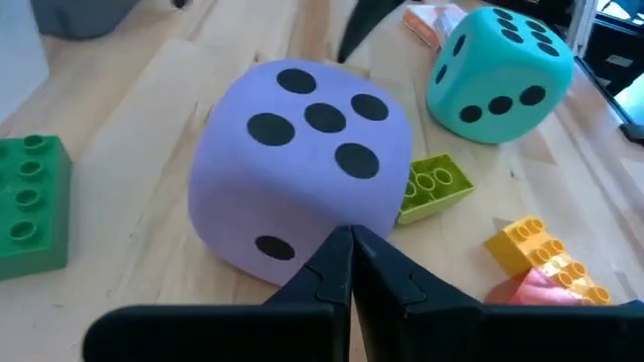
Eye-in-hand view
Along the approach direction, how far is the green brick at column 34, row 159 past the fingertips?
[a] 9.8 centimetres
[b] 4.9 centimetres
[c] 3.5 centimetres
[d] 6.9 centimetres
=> [b]
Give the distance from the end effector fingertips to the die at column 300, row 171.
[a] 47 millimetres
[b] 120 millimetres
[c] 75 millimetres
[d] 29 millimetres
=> [d]
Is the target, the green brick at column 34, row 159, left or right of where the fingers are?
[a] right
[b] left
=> [b]
